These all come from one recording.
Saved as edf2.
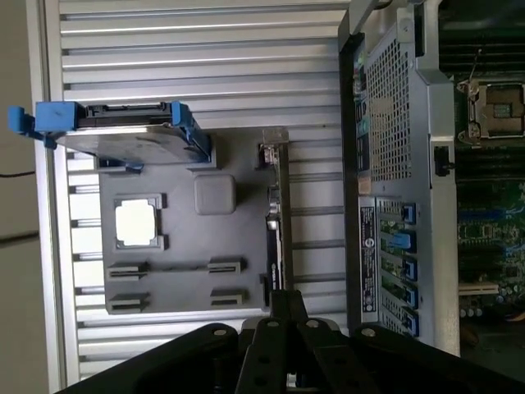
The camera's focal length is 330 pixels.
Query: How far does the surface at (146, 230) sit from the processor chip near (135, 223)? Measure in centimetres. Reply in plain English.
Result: roughly 1.5 cm
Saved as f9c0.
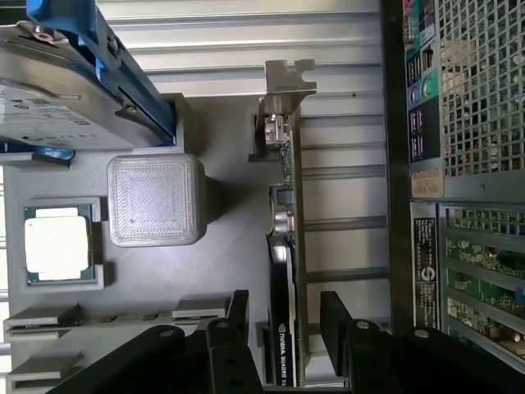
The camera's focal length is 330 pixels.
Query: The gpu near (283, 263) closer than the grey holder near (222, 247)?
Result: yes
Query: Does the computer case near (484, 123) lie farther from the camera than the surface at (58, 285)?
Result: no
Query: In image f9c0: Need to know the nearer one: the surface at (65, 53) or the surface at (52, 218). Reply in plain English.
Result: The surface at (65, 53) is in front.
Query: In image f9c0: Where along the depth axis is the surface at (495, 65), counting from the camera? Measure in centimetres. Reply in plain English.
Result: I'd say 14.6 cm.
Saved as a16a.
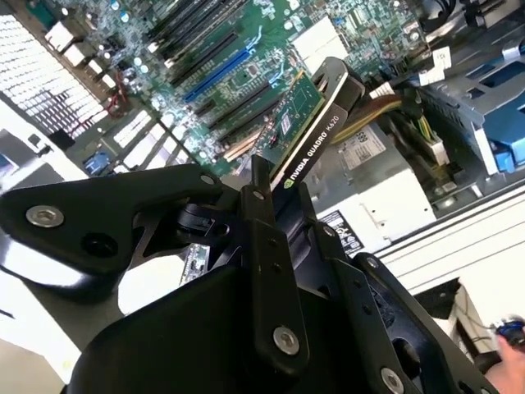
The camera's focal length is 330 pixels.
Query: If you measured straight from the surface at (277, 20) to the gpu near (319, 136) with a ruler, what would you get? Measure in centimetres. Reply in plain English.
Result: Just about 24.6 cm.
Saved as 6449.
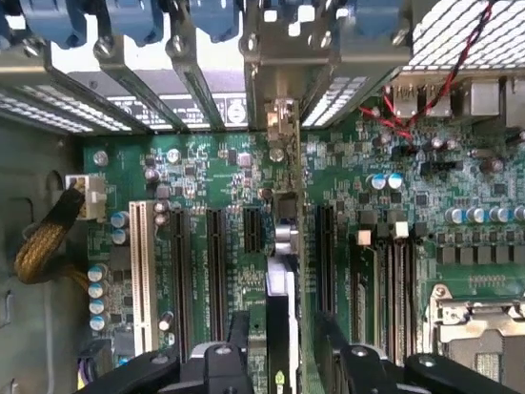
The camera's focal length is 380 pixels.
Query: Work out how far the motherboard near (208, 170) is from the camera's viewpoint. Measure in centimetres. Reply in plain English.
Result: I'd estimate 21.3 cm.
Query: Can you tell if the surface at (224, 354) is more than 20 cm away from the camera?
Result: no
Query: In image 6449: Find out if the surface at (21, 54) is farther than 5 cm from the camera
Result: yes
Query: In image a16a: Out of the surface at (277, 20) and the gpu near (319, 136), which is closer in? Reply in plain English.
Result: The closer one is the gpu near (319, 136).
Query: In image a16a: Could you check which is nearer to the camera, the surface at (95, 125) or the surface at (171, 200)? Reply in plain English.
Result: Should be the surface at (171, 200).
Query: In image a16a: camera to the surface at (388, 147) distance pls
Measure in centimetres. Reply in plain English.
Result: 28.3 cm or so.
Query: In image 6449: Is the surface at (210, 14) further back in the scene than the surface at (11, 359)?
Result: no
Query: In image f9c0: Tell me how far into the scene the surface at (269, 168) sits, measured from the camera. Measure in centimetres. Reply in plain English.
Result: The depth is 24.0 cm.
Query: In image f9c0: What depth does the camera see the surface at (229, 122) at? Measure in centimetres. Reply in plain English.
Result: That's 23.8 cm.
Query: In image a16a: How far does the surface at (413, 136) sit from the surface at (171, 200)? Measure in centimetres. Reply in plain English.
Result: I'd say 31.7 cm.
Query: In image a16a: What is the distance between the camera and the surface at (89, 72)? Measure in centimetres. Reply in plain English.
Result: Somewhere near 33.7 cm.
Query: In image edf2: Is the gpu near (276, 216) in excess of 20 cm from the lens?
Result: yes
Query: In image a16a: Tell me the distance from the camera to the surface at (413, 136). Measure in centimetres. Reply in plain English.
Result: Approximately 34.1 cm.
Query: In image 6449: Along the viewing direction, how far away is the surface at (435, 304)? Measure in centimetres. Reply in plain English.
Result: Estimated at 21.5 cm.
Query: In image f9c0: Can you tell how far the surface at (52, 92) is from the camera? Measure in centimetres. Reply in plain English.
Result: Roughly 12.2 cm from the viewpoint.
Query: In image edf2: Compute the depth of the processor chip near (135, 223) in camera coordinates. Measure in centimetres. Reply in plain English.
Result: Around 35.3 cm.
